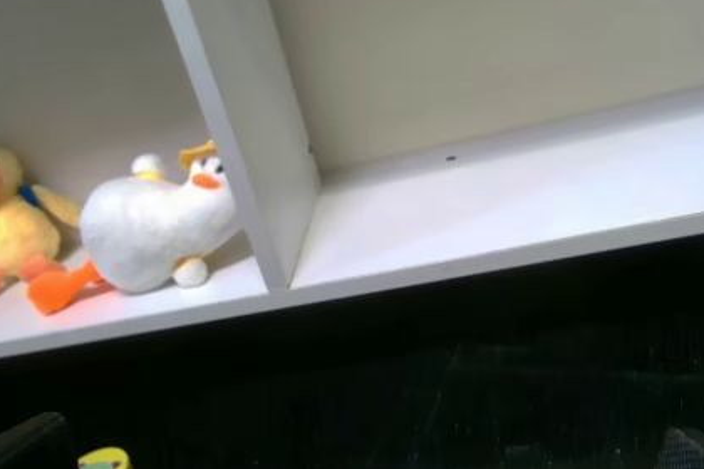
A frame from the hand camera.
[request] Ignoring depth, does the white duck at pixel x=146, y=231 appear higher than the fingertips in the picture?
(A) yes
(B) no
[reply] (A) yes
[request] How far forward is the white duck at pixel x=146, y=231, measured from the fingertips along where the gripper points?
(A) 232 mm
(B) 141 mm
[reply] (A) 232 mm
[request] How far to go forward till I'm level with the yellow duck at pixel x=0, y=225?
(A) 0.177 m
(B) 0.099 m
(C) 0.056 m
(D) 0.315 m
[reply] (D) 0.315 m
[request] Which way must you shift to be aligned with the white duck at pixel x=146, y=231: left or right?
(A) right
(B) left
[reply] (B) left
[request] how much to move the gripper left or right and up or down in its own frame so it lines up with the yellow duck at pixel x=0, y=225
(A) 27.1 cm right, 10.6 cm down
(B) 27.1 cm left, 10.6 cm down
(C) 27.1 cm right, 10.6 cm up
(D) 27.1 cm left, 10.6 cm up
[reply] (B) 27.1 cm left, 10.6 cm down
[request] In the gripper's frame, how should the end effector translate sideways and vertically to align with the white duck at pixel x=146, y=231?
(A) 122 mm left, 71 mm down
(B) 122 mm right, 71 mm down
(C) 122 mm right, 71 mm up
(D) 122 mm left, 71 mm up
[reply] (A) 122 mm left, 71 mm down
